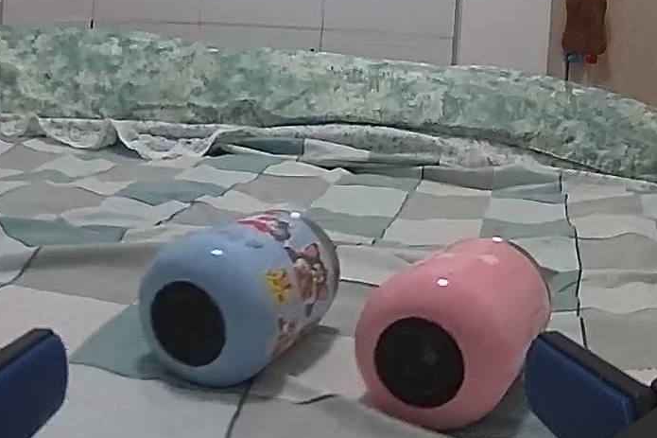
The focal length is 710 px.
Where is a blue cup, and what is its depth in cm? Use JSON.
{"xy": [235, 302], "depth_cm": 34.5}
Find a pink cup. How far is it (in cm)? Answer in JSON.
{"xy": [448, 344], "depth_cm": 31.1}
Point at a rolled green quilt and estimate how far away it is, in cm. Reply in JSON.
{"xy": [259, 70], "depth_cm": 121.6}
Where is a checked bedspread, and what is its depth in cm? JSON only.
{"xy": [628, 245], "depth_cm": 62.7}
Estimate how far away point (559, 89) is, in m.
1.167
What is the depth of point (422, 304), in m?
0.321
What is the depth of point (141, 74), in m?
1.294
